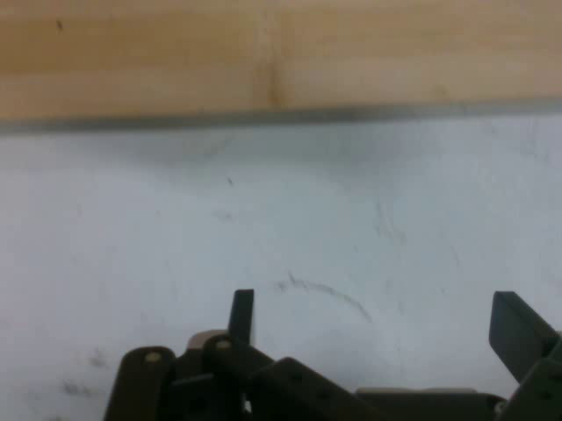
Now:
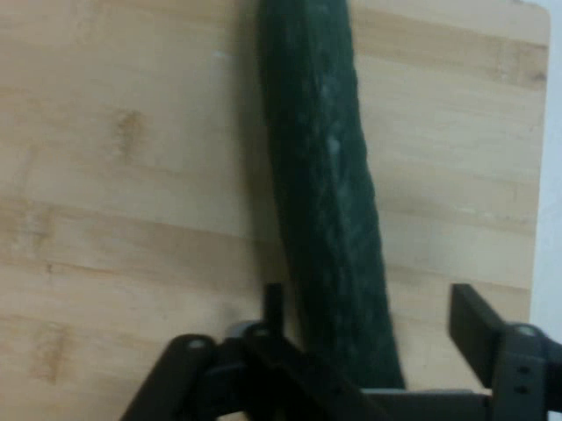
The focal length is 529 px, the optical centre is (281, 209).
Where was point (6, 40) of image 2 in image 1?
out of view
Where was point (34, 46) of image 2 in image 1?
out of view
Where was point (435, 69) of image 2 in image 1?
out of view
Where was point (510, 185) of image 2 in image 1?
out of view
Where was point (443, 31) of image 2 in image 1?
out of view
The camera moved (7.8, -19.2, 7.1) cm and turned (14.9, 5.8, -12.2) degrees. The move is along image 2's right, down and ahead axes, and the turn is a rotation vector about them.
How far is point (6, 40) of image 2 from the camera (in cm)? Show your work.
In image 1: out of view, so can't triangulate
Depth by eye ≈ 22.3 cm
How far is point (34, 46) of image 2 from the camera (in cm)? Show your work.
In image 1: out of view, so can't triangulate
Depth by eye ≈ 22.4 cm
